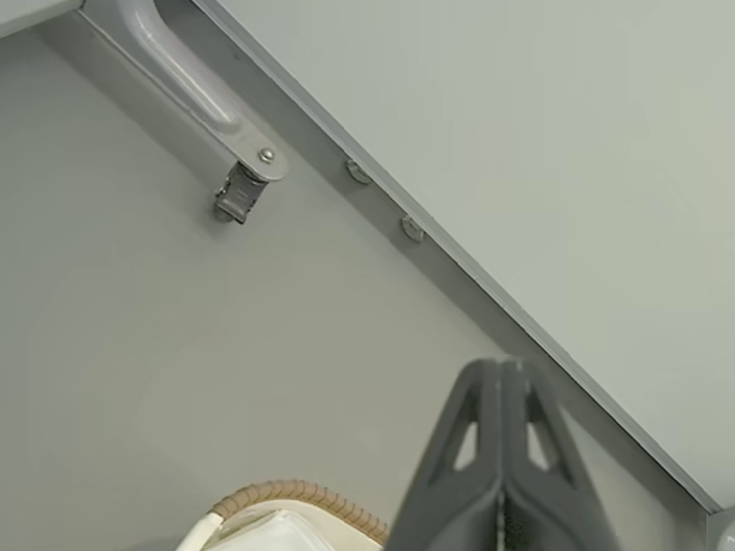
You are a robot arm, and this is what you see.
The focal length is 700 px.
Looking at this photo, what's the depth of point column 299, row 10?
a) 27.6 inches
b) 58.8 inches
a
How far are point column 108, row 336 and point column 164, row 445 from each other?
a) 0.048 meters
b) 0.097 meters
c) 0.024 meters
b
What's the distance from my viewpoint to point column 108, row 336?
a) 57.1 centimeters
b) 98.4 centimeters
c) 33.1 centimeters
a
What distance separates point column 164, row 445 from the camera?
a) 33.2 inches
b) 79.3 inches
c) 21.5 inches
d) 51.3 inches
c
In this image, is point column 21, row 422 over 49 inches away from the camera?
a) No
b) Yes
a
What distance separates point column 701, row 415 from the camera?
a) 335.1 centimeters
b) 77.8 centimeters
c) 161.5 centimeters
b
